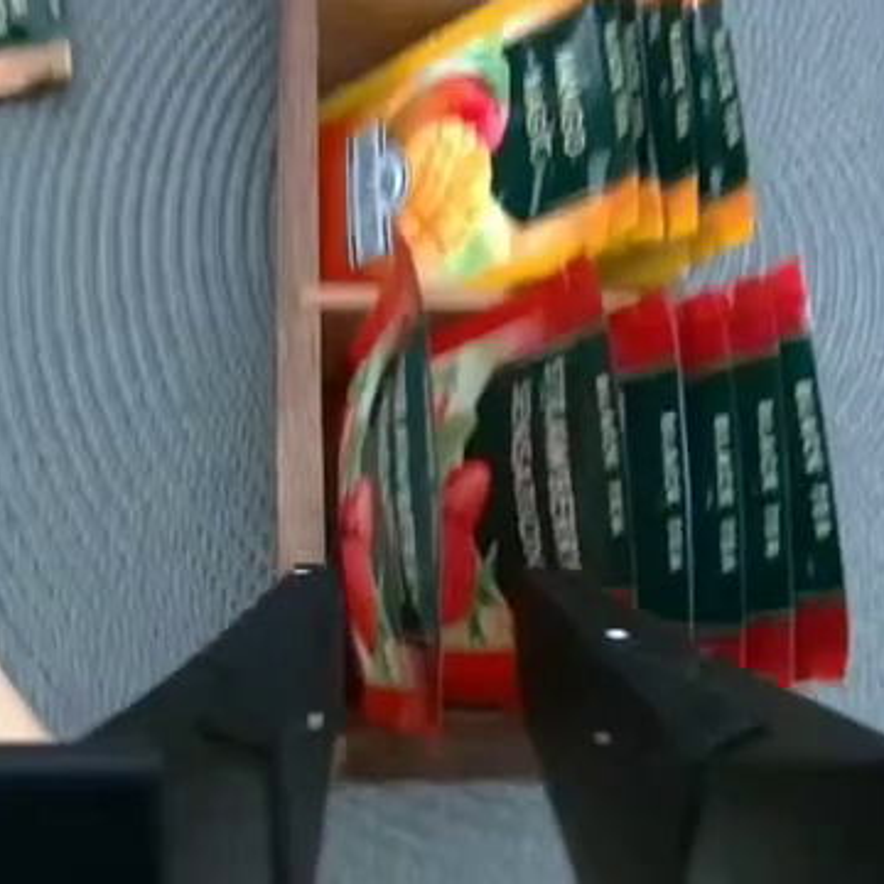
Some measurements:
> How far in front of the end effector tip, along its axis, is the red packet at pixel (408, 526), in centimeters?
0.5cm
> You're looking through the wrist camera. How would you move to aim straight at the red packet at pixel (408, 526), in centimeters?
left: 0.2cm / up: 0.6cm
